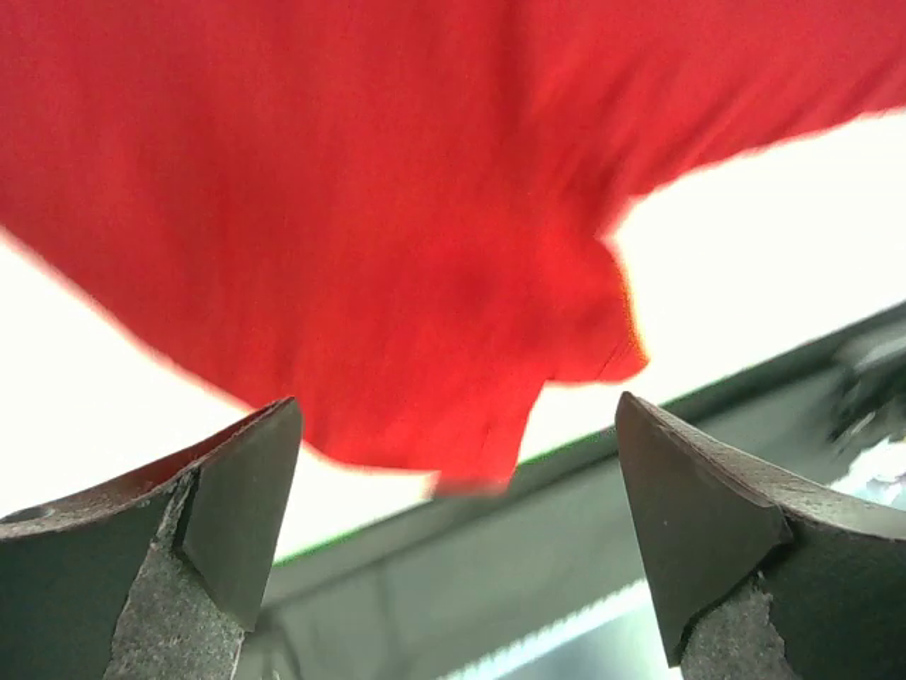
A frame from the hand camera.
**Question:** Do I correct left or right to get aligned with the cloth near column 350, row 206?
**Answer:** Left, as far as I can tell.

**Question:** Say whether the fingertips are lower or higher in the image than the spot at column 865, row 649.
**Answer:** In the image, the fingertips appear higher than the spot at column 865, row 649.

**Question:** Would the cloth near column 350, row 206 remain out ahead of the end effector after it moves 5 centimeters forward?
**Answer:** yes

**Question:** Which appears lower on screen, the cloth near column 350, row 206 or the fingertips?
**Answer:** The fingertips are lower in the 2D image.

